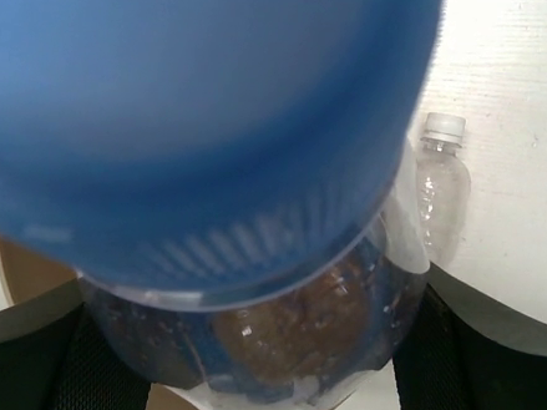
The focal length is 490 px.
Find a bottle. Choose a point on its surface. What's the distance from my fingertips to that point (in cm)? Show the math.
Where the fingertips would meet: pixel (277, 243), depth ≈ 14.9 cm
Bottle: pixel (442, 176), depth ≈ 42.3 cm
Ahead = object depth − fingertip depth = 42.3 − 14.9 = 27.4 cm
Right of the fingertips ≈ 13.2 cm
Down from the fingertips ≈ -2.8 cm
Distance = √(ahead² + right² + down²) = √(27.4² + 13.2² + (-2.8)²) = 30.5 cm
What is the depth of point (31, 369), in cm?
7.2
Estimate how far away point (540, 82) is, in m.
0.40
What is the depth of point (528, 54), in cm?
39.9
